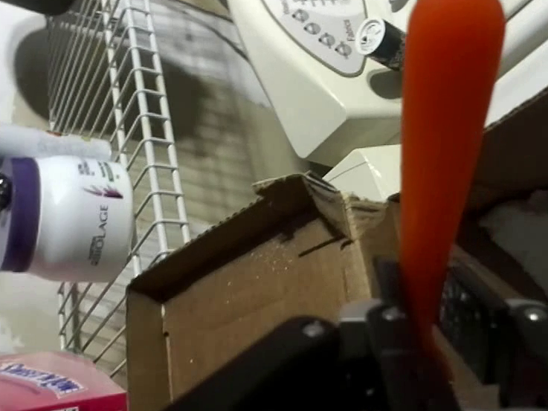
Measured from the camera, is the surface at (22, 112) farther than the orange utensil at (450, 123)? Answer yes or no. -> Yes
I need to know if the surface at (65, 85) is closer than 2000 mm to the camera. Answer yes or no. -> Yes
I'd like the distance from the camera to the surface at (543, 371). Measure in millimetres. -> 93 mm or so.
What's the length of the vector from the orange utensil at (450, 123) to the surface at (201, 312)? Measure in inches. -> ~10.6 in
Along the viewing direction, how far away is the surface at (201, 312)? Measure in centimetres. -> Estimated at 34.7 cm.
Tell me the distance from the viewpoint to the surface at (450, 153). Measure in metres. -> 0.110 m, roughly.
